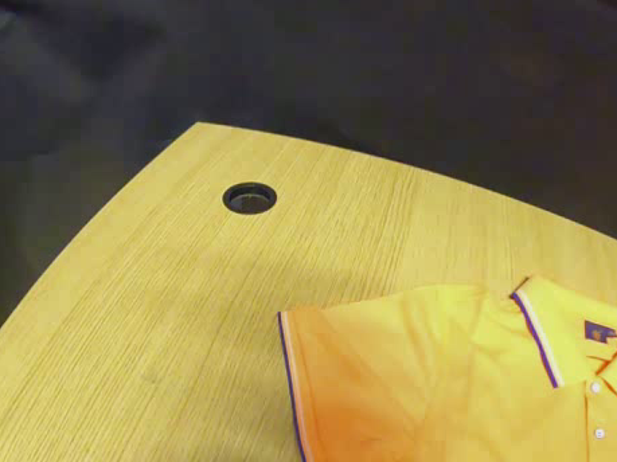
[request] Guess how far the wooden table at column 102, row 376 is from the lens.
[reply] 0.28 m.
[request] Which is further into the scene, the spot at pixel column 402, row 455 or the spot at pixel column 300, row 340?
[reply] The spot at pixel column 300, row 340.
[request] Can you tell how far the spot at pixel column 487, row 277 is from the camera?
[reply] 0.40 m.
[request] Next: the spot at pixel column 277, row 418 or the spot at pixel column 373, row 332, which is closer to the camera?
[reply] The spot at pixel column 277, row 418.
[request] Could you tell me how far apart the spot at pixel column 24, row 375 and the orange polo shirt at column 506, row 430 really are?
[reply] 0.39 m.
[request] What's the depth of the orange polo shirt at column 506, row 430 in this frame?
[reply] 0.27 m.
